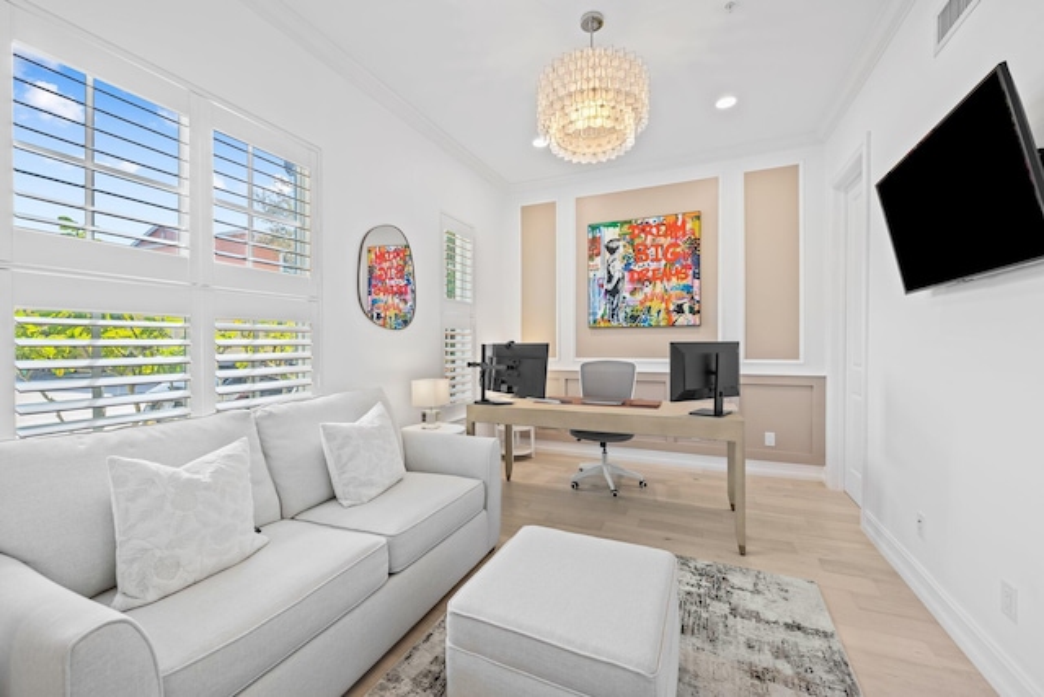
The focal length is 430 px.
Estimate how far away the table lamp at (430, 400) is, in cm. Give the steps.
Edges: (431, 378), (431, 429)
True span ≈ 37.3 cm
Span in pixels = 429 − 378 = 51 px
Depth = focal length × true span ÷ span in pixels = 430 × 37.3 ÷ 51 = 314.5 cm
